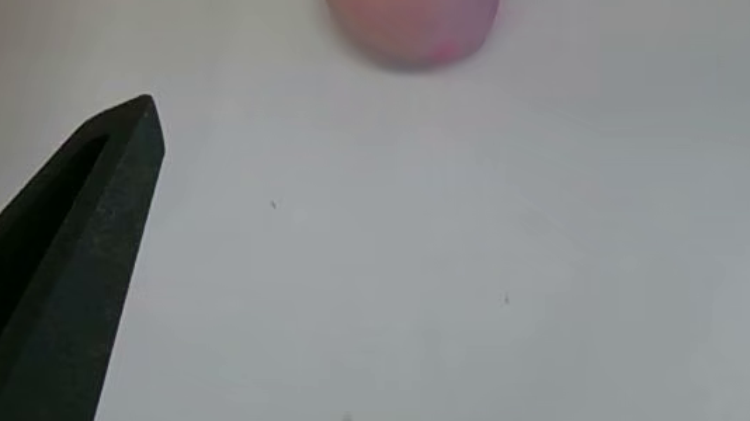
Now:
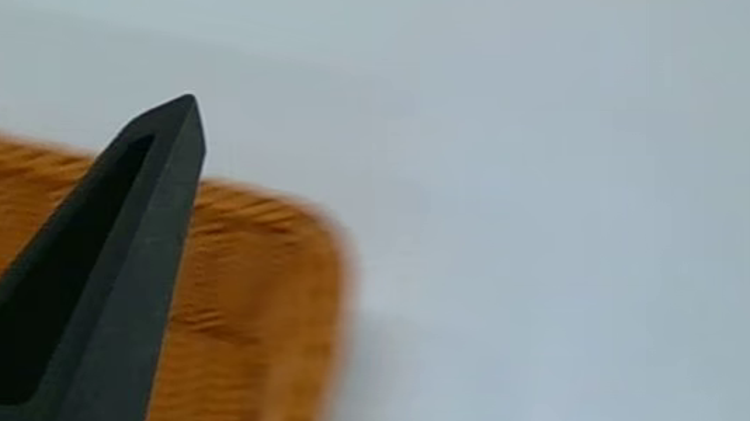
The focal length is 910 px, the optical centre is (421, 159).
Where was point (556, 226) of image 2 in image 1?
out of view
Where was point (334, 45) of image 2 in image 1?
out of view
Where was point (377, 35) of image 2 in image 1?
out of view
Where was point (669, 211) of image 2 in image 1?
out of view
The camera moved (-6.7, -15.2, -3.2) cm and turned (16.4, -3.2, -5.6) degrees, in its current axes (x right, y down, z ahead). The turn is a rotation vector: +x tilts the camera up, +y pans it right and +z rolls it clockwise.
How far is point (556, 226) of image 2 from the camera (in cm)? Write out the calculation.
Same point in image 1: out of view, so can't triangulate
Depth ≈ 44.9 cm
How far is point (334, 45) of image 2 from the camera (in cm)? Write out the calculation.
Same point in image 1: out of view, so can't triangulate
Depth ≈ 49.7 cm
